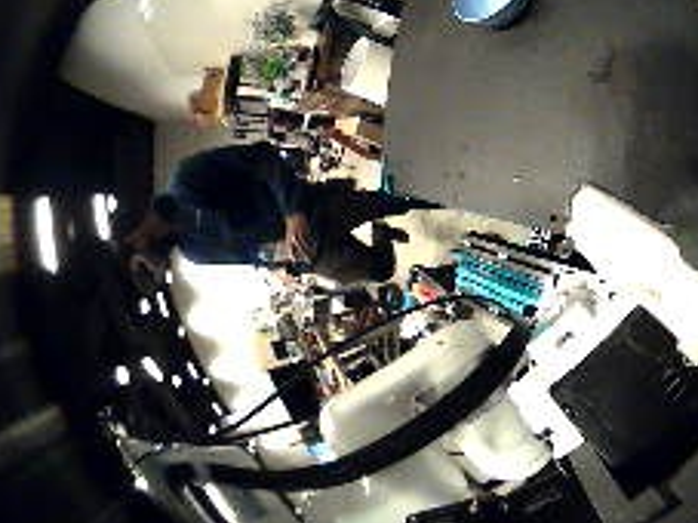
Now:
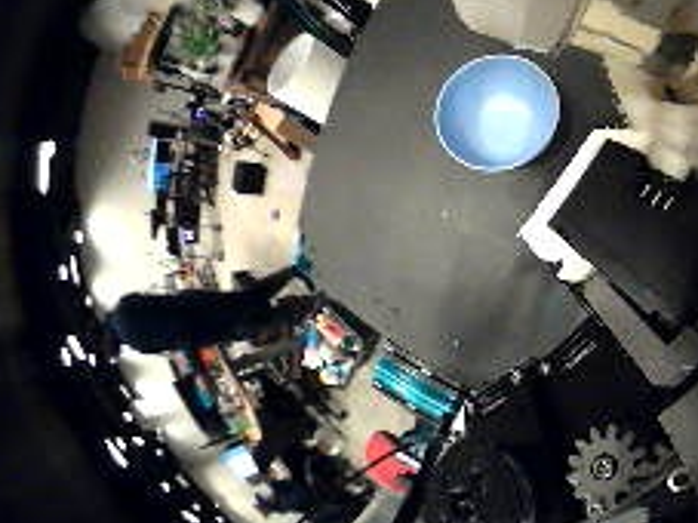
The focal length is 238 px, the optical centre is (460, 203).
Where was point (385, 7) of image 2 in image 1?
out of view
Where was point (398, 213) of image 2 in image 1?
[451, 94]
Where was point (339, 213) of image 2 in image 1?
[410, 120]
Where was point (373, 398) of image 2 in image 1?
hidden
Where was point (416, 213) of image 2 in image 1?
[463, 86]
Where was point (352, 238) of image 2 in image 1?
[421, 132]
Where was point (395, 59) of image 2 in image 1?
[428, 10]
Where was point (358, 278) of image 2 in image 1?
[429, 159]
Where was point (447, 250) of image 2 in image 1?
[490, 98]
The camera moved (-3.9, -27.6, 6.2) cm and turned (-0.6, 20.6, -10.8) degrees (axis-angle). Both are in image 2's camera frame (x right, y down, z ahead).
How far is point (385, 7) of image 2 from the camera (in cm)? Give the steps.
Match in image 1: out of view, so can't triangulate
Depth by eye ≈ 45.3 cm
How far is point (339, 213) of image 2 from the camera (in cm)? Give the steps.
Match in image 1: (410, 120)
Lens distortion: too large to triangulate
Depth by eye ≈ 44.3 cm
